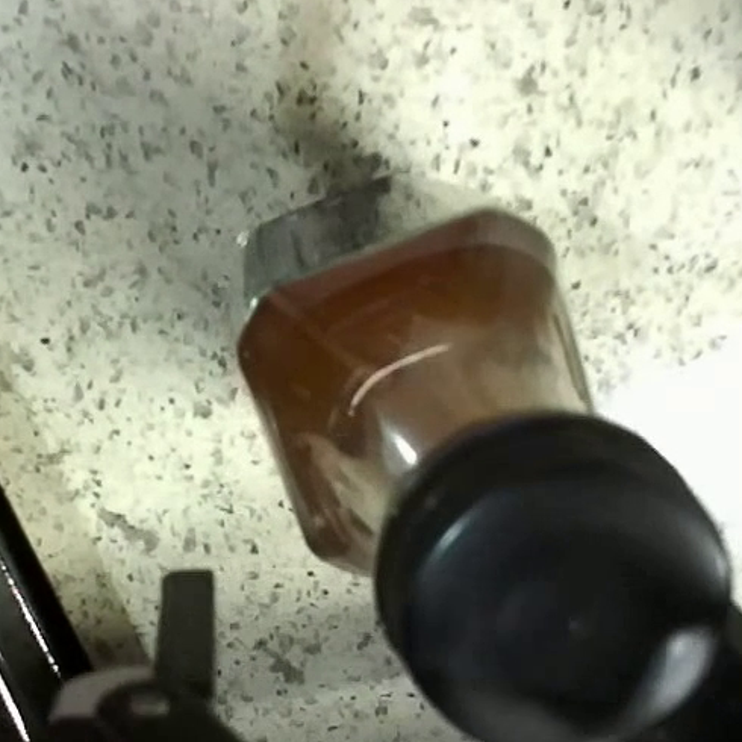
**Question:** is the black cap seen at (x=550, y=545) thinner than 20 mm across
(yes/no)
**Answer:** no

